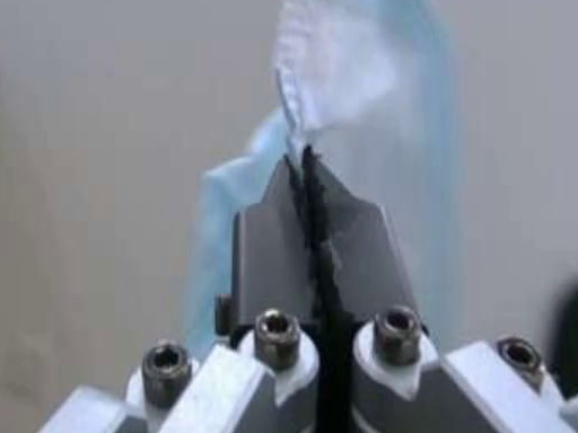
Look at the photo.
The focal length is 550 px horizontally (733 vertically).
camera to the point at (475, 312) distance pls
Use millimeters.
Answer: 1669 mm.
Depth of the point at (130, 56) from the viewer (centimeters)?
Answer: 141.0 cm.
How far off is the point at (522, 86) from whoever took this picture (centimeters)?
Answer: 168.7 cm.
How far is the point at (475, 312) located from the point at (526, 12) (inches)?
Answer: 27.5 in.
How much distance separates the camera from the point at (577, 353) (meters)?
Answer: 1.707 m.
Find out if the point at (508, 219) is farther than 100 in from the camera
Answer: No.
